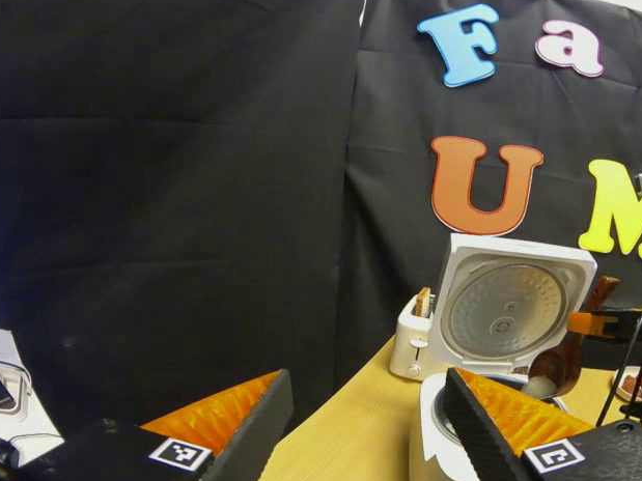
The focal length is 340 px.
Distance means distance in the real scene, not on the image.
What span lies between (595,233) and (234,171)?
0.929 meters

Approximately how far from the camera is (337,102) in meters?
0.844

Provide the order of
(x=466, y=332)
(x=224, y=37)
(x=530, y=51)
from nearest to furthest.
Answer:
(x=466, y=332)
(x=224, y=37)
(x=530, y=51)

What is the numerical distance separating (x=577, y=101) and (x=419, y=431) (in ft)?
3.165

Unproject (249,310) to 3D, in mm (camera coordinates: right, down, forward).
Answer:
(-178, 192, 781)

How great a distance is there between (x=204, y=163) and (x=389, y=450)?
2.243ft

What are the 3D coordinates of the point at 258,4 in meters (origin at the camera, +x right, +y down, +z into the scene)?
(-0.184, -0.627, 0.591)

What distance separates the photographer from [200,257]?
67.6cm

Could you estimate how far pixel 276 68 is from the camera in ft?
2.272

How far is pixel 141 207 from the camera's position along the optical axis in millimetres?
574

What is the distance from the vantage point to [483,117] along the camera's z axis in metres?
0.778

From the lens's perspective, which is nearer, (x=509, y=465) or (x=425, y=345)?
(x=509, y=465)

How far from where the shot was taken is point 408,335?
0.610 meters

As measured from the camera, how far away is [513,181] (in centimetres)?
76.2

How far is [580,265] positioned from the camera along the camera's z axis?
1.118ft

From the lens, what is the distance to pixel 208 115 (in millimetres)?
620

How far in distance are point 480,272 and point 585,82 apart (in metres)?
0.789

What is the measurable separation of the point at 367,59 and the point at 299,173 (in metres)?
0.485

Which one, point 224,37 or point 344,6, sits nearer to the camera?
point 224,37

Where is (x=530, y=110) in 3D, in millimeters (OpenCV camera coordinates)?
(559, -411, 708)

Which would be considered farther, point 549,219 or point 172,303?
point 549,219

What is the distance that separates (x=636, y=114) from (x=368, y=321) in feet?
3.552

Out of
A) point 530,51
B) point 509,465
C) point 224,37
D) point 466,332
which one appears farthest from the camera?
point 530,51
